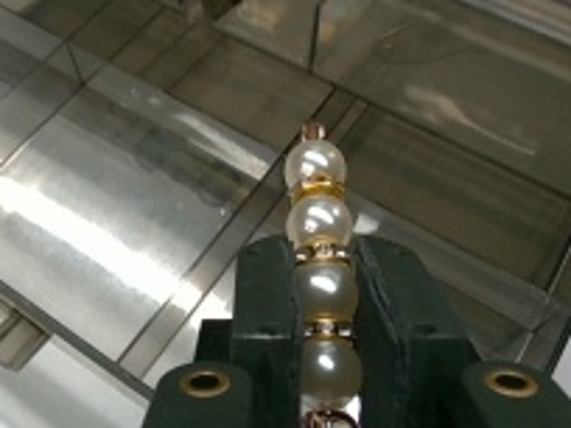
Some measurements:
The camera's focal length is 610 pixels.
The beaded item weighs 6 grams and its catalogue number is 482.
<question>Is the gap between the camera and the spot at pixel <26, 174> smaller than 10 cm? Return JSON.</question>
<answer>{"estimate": false}</answer>
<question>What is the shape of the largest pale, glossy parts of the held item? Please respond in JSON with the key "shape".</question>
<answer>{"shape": "round"}</answer>
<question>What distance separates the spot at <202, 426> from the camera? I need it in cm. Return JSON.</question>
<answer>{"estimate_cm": 6.1}</answer>
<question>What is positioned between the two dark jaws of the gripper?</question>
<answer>A strand of pearl-like beads with gold-toned spacers is between the jaws.</answer>
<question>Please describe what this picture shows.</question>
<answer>A dark gripper holds a row of pearl-like beads separated by sparkling gold-toned spacers above a set of transparent compartments.</answer>
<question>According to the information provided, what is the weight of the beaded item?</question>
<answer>6 grams</answer>
